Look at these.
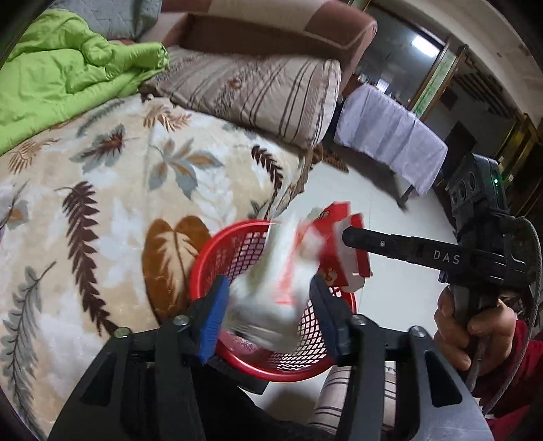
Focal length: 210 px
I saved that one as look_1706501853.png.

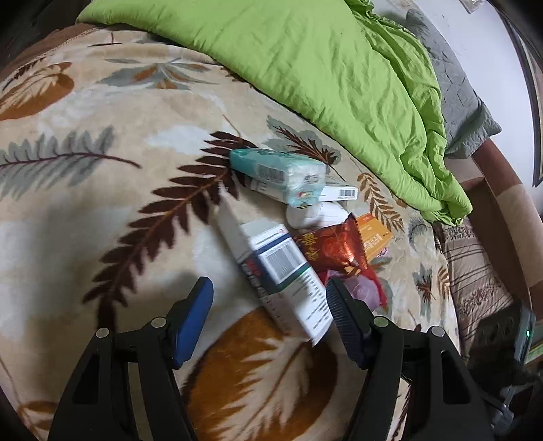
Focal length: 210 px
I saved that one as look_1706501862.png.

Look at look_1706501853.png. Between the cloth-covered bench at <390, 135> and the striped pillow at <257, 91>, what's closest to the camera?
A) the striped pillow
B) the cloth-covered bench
A)
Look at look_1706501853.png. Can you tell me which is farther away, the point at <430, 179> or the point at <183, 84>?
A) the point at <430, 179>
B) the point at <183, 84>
A)
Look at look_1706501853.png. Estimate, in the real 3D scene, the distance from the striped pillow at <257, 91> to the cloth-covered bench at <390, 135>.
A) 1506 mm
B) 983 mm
A)
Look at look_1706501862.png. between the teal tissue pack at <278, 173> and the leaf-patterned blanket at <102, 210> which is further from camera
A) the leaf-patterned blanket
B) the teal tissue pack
B)
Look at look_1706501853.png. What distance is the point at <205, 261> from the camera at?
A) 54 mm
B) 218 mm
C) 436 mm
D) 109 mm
B)
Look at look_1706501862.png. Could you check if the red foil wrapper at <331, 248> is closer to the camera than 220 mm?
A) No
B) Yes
B)
